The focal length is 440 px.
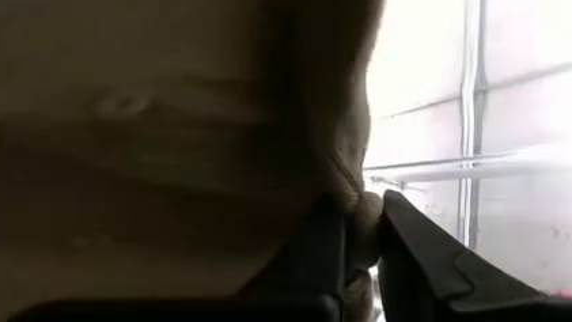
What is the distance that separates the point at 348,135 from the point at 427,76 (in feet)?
9.991

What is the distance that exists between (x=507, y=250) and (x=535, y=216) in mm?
229

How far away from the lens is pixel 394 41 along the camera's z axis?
3.330 metres

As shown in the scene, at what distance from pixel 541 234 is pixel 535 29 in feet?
3.527

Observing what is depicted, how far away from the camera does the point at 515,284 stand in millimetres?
61

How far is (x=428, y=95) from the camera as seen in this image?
9.486 ft

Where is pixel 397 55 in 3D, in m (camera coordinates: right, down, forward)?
(0.858, -0.814, 3.268)

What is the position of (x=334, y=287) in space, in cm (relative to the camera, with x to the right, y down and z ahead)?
(0.7, 1.8, 6.3)

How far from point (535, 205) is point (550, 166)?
20.2 cm

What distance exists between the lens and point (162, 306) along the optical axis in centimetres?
3.7

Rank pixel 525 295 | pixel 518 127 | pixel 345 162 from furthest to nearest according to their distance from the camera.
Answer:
pixel 518 127 → pixel 345 162 → pixel 525 295

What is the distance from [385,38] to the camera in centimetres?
344.2

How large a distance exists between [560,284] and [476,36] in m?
1.474

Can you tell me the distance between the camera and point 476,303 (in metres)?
0.056

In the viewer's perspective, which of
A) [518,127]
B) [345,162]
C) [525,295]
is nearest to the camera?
[525,295]

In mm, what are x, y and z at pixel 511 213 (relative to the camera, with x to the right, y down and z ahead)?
(1141, 268, 2154)

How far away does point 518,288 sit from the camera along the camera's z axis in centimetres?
6.0

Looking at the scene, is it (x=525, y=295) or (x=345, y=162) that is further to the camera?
(x=345, y=162)

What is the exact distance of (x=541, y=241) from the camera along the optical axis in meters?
2.001

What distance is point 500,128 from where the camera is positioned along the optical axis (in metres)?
2.304

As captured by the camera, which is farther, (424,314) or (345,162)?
(345,162)

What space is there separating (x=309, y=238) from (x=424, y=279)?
0.022 metres
